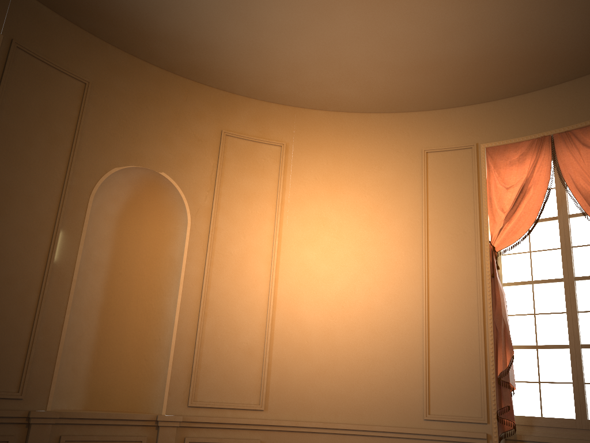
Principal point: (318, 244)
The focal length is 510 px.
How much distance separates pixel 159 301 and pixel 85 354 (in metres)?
0.80

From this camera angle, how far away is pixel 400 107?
18.7 feet

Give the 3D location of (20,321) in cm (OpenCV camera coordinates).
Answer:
(-232, 60, 398)

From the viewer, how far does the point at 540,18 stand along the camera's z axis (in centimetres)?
432

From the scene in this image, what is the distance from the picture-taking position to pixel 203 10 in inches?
175

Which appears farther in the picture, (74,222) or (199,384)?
(199,384)

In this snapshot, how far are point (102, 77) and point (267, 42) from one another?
1.60 m

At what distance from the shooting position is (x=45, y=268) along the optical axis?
4.18 metres

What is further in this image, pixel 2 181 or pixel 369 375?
pixel 369 375

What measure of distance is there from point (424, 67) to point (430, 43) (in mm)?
347

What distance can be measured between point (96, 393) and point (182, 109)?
2908 mm

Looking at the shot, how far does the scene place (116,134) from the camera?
4.82m

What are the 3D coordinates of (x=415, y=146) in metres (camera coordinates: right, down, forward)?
(1.07, -1.09, 5.65)

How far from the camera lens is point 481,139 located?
17.8 feet

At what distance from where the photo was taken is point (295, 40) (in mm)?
4742

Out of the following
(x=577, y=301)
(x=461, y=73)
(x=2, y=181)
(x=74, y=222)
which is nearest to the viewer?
(x=2, y=181)

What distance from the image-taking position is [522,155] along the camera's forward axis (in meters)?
5.18

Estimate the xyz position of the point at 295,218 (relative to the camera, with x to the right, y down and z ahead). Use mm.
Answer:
(-242, -285, 5440)

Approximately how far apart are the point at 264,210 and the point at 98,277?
174 centimetres

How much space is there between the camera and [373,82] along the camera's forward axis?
5.30m

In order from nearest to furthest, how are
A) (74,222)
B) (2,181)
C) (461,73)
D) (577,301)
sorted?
(2,181) → (74,222) → (577,301) → (461,73)

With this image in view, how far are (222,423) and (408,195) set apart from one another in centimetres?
296

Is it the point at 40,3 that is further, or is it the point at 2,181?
the point at 40,3
